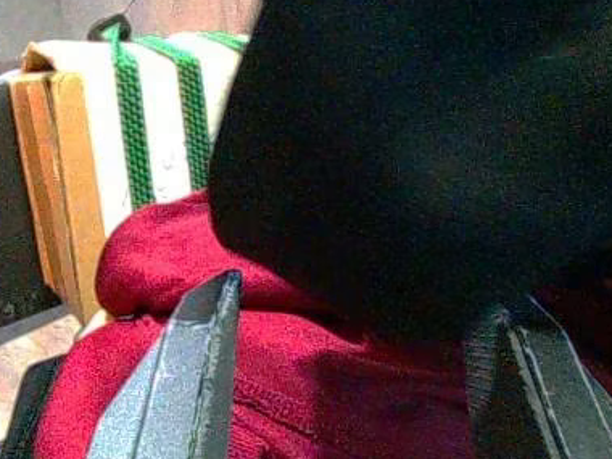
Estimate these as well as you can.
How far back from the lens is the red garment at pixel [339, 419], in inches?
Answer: Depth: 6.2 inches.
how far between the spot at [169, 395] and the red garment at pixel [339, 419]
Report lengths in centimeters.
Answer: Estimated: 8.6 centimeters.
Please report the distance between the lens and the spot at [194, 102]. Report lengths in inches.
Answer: I'd say 15.7 inches.
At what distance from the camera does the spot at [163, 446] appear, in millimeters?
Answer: Somewhere near 72 millimeters.
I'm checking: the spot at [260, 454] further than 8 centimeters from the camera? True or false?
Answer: true
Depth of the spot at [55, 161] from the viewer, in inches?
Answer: Estimated at 14.5 inches.
